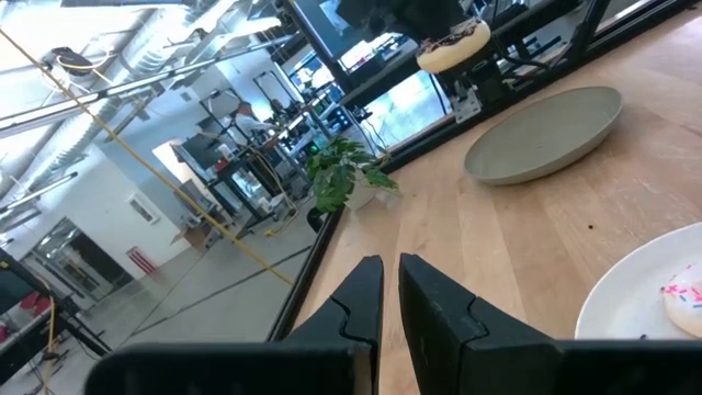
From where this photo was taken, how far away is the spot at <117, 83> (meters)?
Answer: ~3.639 m.
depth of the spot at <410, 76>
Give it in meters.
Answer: ~1.070 m.
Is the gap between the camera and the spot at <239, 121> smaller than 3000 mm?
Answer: Nope.
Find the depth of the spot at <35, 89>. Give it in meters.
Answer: ~3.249 m.
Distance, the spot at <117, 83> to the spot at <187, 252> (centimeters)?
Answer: ~207.2 cm.
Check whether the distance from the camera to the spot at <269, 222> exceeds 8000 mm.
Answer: Nope.
